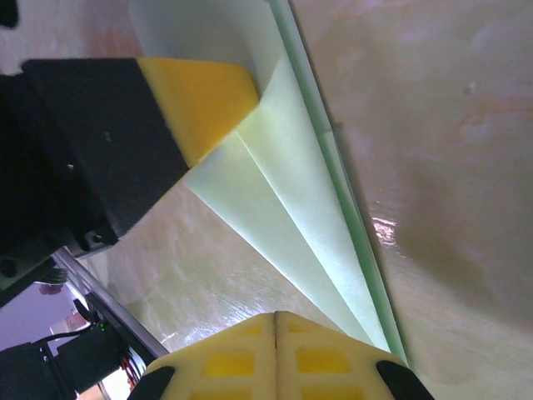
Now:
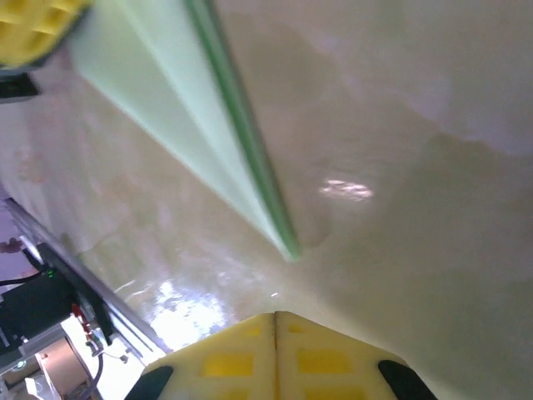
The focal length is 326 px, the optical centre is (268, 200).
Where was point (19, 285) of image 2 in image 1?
[73, 338]
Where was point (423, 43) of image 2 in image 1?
out of view
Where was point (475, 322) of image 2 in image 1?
out of view
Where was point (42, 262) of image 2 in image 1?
[90, 311]
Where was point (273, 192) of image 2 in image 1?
[397, 337]
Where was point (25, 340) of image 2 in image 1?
[77, 394]
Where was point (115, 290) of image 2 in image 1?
hidden
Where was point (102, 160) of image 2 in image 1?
[194, 254]
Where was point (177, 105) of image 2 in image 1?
[300, 245]
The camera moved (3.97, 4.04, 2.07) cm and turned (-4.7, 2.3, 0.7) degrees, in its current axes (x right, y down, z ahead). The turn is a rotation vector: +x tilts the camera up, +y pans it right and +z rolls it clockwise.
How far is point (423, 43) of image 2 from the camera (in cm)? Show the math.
In image 1: out of view, so can't triangulate
Estimated depth ~ 5.7 cm
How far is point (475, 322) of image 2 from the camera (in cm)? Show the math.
In image 1: out of view, so can't triangulate
Estimated depth ~ 7.0 cm
